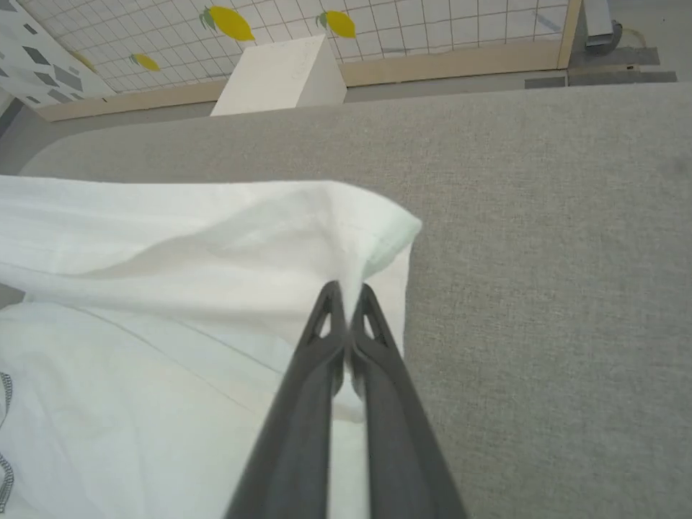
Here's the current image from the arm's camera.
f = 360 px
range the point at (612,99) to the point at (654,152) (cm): 5.6
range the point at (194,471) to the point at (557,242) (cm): 23.4
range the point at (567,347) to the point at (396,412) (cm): 14.2
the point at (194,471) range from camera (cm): 19.2
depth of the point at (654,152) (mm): 204
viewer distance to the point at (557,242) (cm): 19.3
